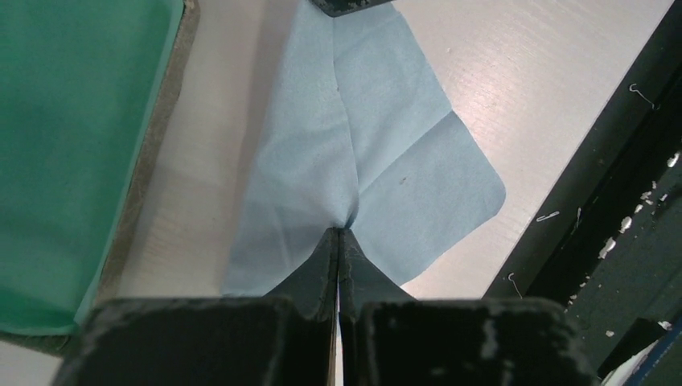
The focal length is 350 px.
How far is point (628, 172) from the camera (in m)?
0.169
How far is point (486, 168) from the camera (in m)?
0.154
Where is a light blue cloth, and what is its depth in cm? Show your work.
Location: (372, 165)
Opposite edges: (261, 137), (504, 197)
Size in pixels = √((504 - 261)² + (197 - 137)²) = 250 px
True size ≈ 11.1 cm
Depth = focal length × true size / size in pixels = 350 × 11.1 / 250 = 15.5 cm
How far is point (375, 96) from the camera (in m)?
0.140
